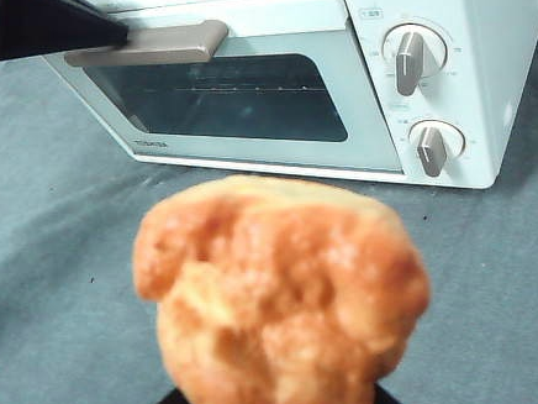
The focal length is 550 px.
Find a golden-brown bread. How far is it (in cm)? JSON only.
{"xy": [284, 319], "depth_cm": 8.4}
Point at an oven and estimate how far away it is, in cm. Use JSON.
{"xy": [488, 58], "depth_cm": 32.6}
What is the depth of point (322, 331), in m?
0.084
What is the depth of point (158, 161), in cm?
57.6
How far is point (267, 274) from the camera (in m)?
0.083
